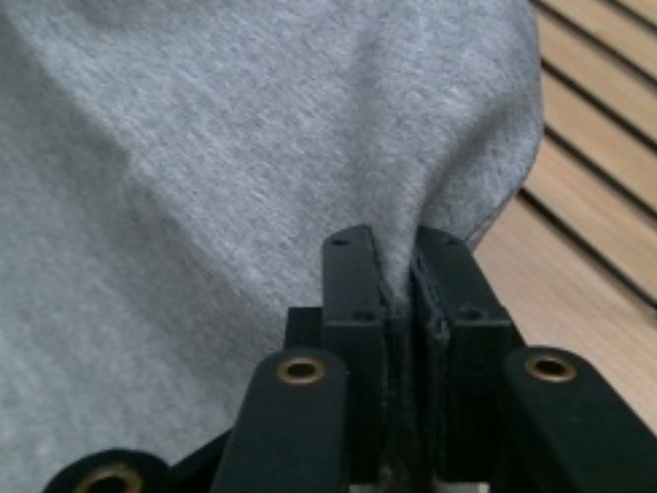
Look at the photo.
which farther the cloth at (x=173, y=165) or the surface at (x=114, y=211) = The surface at (x=114, y=211)
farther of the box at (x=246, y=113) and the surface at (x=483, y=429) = Not in the image
